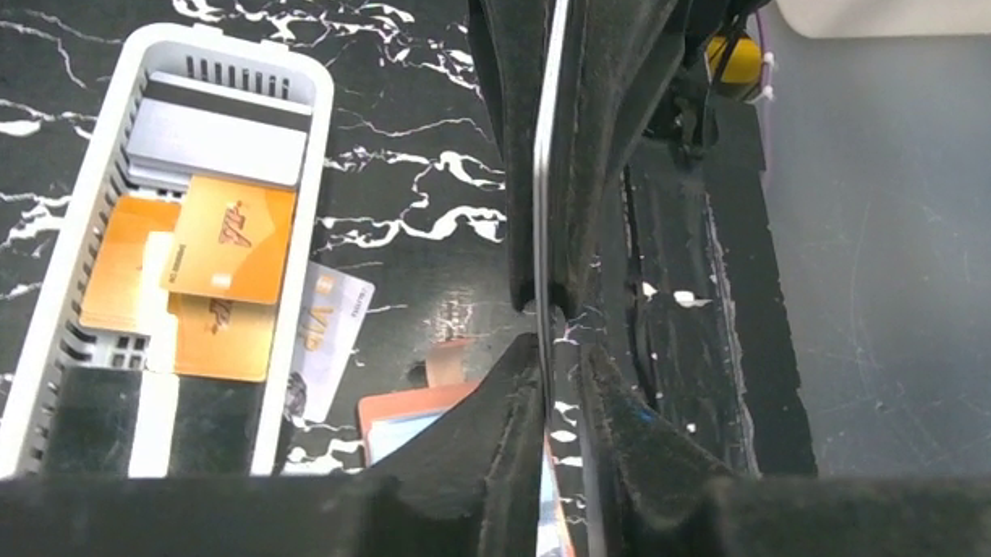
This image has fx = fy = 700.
the orange-gold card near (232, 233) lateral side relative to the gripper = left
the white basket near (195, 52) lateral side relative to the gripper = left
the thin credit card near (337, 295) lateral side relative to the gripper = left
the white basket forward separation from fingertips along the gripper's pointing direction = 10.3 inches
approach-axis distance from the jaw tips to the thin credit card near (337, 295) = 6.5 inches
fingertips to the orange-gold card near (232, 233) along approach axis = 6.5 inches
